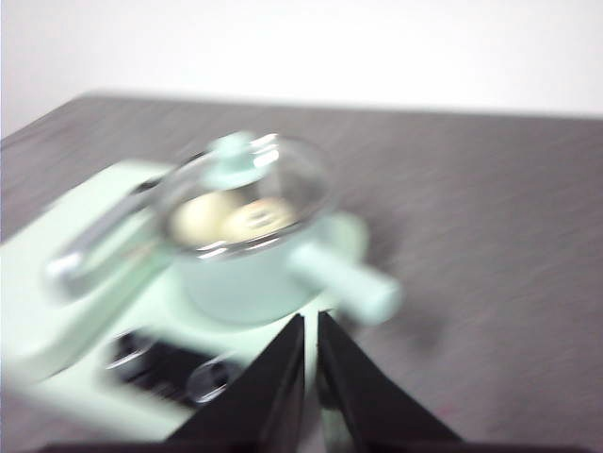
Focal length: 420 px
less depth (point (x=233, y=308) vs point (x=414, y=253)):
point (x=233, y=308)
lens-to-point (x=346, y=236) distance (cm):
43.2
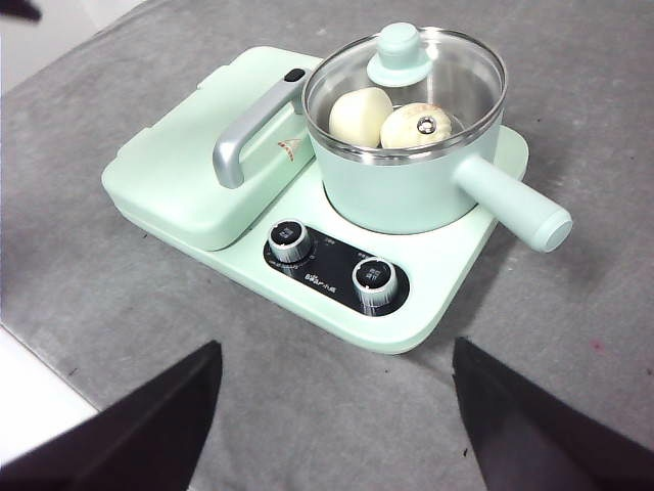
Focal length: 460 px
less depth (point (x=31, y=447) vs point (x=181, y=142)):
point (x=31, y=447)
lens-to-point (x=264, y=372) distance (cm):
38.6
